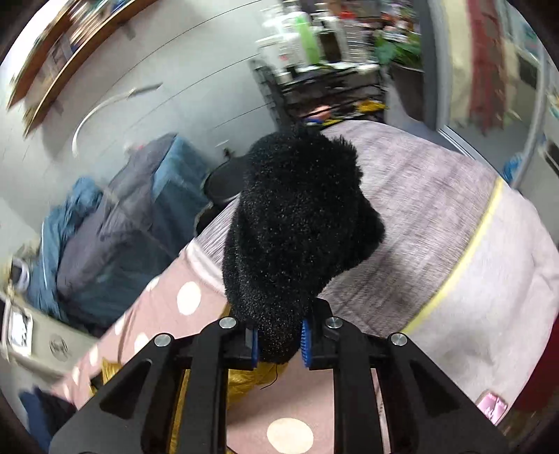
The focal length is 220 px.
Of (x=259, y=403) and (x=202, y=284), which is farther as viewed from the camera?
(x=202, y=284)

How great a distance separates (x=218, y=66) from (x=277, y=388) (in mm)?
1297

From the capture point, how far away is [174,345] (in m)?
0.07

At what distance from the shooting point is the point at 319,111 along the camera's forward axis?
0.59 meters

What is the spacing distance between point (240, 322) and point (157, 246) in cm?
79.3

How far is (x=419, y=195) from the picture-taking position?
0.28 m

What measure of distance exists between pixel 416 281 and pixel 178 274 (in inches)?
18.34

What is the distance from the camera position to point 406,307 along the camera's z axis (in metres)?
0.23

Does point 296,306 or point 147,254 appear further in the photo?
point 147,254

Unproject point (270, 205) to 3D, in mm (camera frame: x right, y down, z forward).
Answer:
(-2, -11, 76)

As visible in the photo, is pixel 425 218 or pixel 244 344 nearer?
pixel 244 344

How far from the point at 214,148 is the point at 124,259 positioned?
841mm

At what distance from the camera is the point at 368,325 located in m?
0.25

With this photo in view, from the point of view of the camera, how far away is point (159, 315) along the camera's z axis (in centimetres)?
40.6

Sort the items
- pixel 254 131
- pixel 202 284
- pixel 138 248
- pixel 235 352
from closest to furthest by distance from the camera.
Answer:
pixel 235 352, pixel 202 284, pixel 138 248, pixel 254 131

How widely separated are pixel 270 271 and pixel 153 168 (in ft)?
2.72

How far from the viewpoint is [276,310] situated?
80mm

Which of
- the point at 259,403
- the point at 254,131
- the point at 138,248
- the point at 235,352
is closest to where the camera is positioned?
the point at 235,352

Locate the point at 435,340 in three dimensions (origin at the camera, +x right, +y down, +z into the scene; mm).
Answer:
(192, 128, 182)

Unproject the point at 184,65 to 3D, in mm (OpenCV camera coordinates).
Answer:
(-487, -893, 776)

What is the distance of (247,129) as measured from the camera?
1.17m

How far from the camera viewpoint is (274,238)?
0.08 meters

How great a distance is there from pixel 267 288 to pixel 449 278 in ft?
0.86
